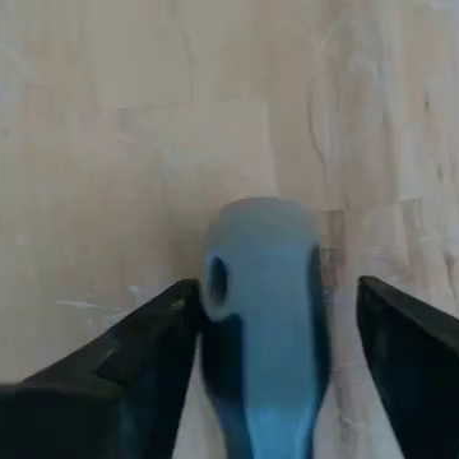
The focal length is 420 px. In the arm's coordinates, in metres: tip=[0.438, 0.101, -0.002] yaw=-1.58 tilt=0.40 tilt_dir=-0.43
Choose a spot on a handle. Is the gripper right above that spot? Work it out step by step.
Handle: at (263, 318)
Where the gripper would land: (277, 296)
Offset right in the image ≈ -0.008 m
Offset up in the image ≈ -0.002 m
Image right, in the arm's axes = (cos(yaw), sin(yaw)) = (cos(-1.58), sin(-1.58)) = (-0.009, -1.000)
Image up, in the arm's axes = (-sin(yaw), cos(yaw)) = (1.000, -0.009)
Move = offset right · image right + offset up · image up = -0.008 · (-0.009, -1.000) + (-0.002) · (1.000, -0.009) = (-0.002, 0.008) m
New position = tip + move = (0.438, 0.101) + (-0.002, 0.008) = (0.436, 0.109) m
Length of the move = √((-0.002)² + 0.008²) = 0.008 m
Lined up (within 0.02 m)? 0.008 < 0.02, so yes
